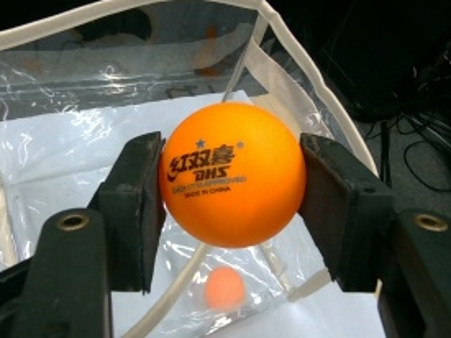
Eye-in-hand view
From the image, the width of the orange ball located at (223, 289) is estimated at 1.3 in.
